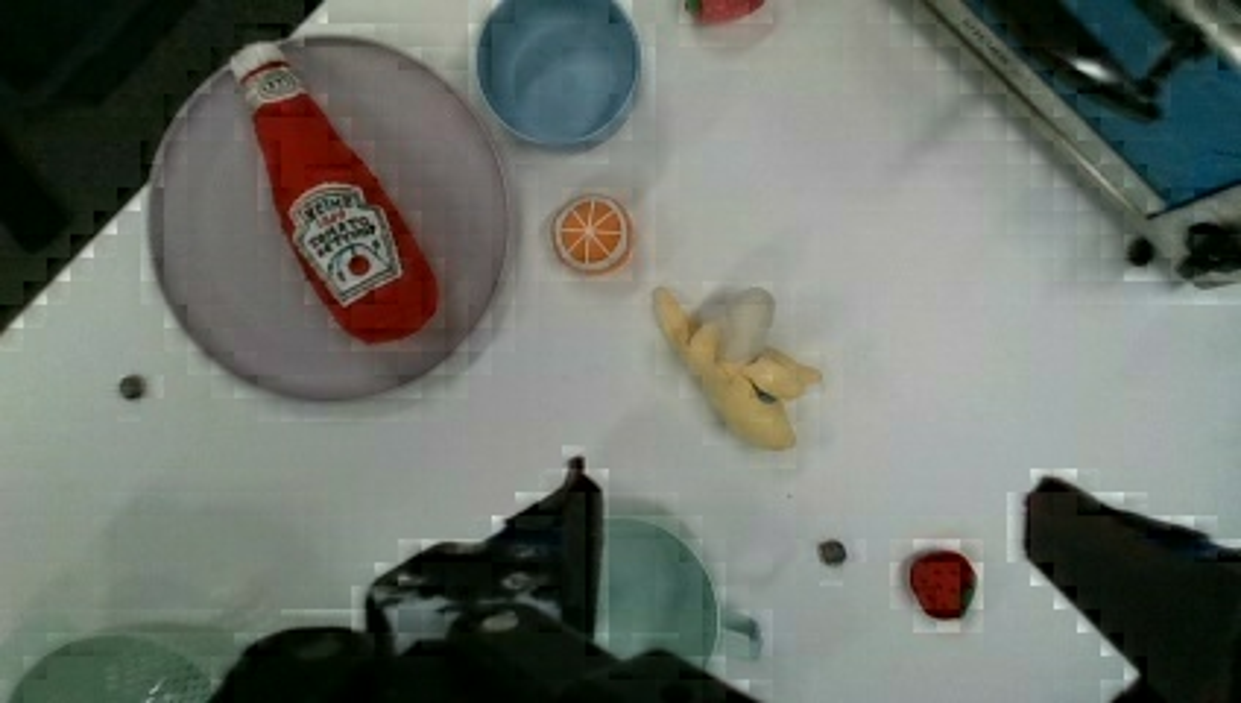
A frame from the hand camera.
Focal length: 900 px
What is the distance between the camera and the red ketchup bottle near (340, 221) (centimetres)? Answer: 52.9 centimetres.
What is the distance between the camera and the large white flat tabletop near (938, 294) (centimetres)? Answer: 62.5 centimetres.
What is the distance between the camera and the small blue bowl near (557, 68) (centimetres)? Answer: 60.1 centimetres.
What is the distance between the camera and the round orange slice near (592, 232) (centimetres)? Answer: 59.7 centimetres.
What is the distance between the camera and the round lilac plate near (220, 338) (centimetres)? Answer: 58.6 centimetres.
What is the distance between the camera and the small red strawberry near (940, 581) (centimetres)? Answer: 60.4 centimetres.
